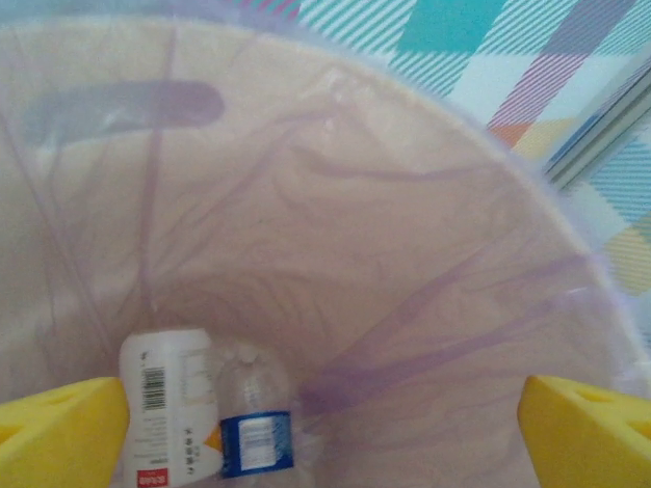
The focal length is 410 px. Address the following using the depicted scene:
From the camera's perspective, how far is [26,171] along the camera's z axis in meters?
0.176

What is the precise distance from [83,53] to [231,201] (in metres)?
0.108

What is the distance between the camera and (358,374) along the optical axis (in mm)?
286

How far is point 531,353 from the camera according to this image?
6.29 inches

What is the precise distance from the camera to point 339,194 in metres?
0.222

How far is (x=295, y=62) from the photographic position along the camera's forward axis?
181mm

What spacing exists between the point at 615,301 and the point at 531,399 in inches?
3.00

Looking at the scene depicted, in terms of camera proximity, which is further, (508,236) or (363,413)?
(363,413)

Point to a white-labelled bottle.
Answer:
[164, 411]

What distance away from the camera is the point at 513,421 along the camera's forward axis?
0.171 m

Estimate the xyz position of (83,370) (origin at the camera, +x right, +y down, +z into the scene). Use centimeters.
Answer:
(-17.3, 9.0, 28.6)

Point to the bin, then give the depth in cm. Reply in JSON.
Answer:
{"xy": [430, 255], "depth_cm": 20.4}

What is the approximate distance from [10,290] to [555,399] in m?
0.243

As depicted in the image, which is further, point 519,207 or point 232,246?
point 232,246

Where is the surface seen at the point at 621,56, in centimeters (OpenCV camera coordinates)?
(33.3, -21.1, 46.0)

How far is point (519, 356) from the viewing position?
166mm

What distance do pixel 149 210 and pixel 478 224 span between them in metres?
0.180

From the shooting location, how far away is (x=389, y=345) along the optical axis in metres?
0.250

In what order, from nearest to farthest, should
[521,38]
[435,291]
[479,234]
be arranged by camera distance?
[479,234] < [435,291] < [521,38]
